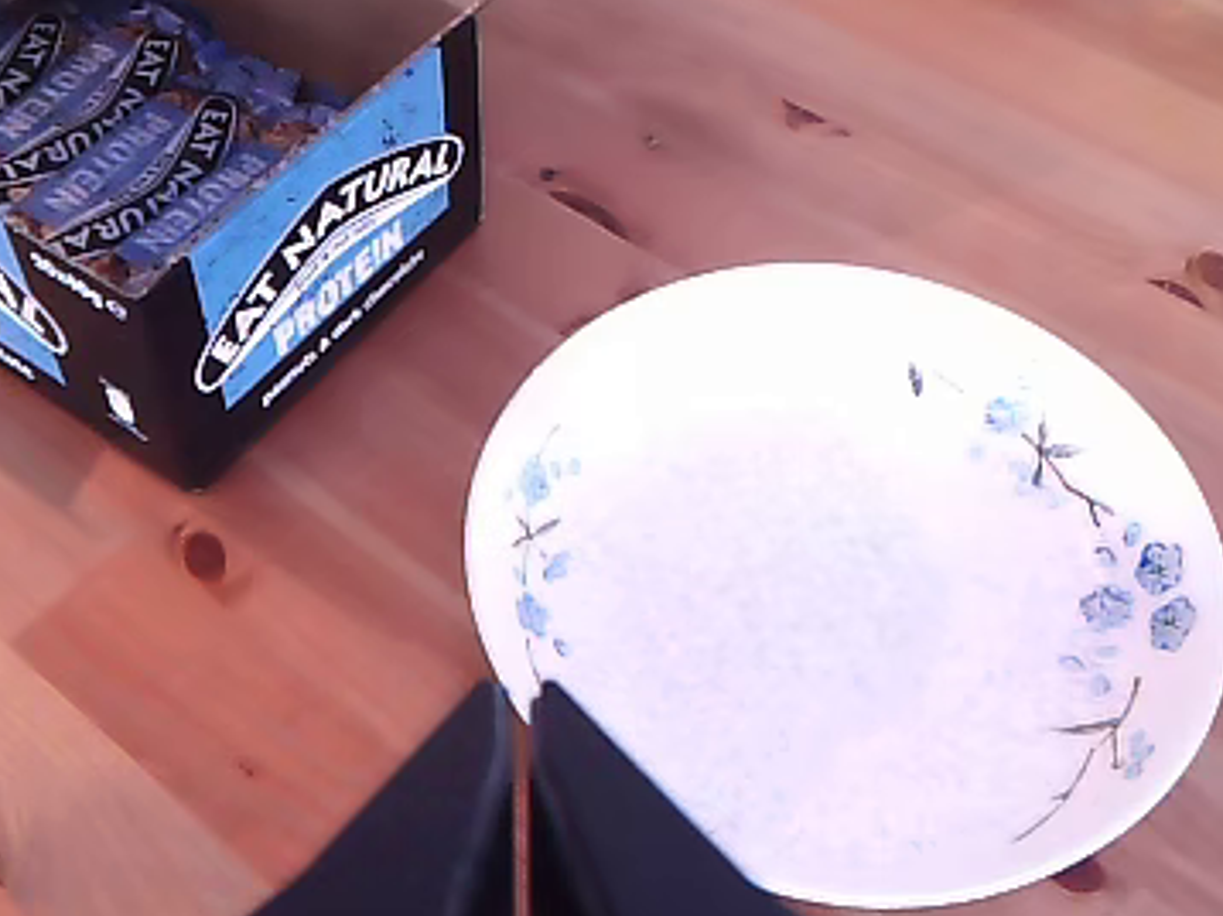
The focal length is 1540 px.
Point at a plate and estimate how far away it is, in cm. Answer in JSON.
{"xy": [862, 558], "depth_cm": 43.2}
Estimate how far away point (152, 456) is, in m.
0.45
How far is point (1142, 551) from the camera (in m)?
0.41
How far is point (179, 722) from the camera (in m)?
0.41
